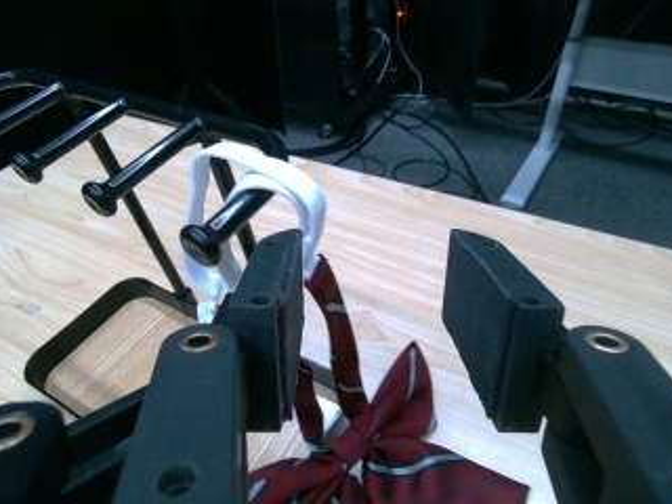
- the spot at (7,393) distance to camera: 12.5 in
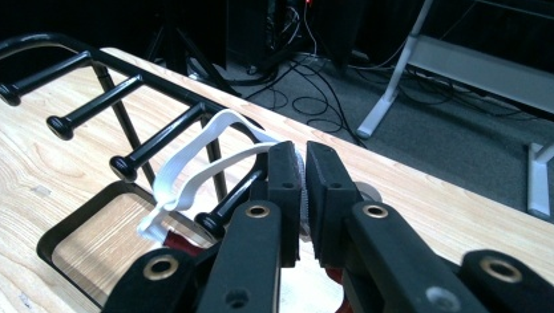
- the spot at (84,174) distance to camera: 13.7 in
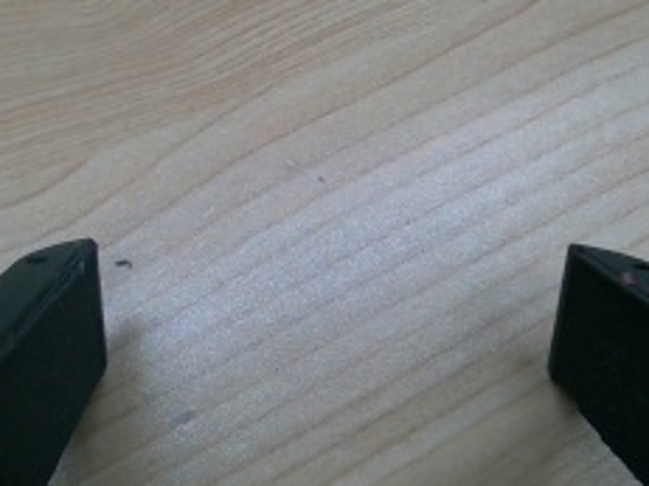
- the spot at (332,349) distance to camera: 4.4 in
